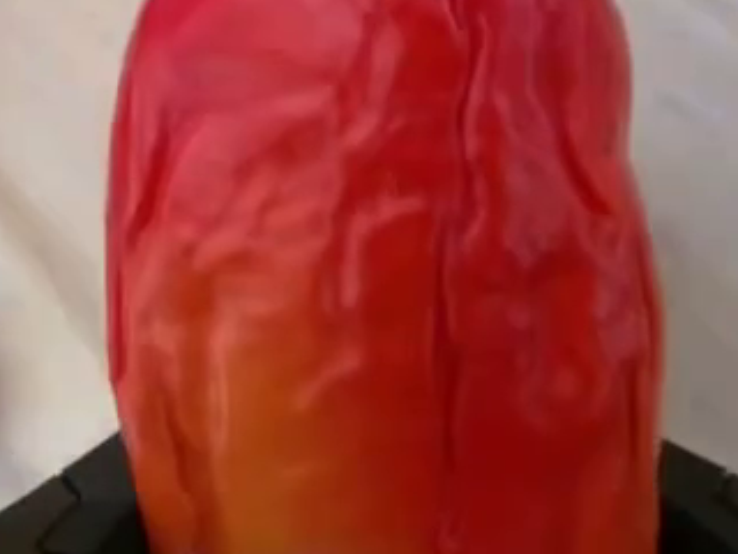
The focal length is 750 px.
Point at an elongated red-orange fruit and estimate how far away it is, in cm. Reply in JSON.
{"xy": [388, 328], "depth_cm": 5.7}
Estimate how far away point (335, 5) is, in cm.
6.0
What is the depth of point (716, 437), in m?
0.130
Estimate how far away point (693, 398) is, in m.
0.131
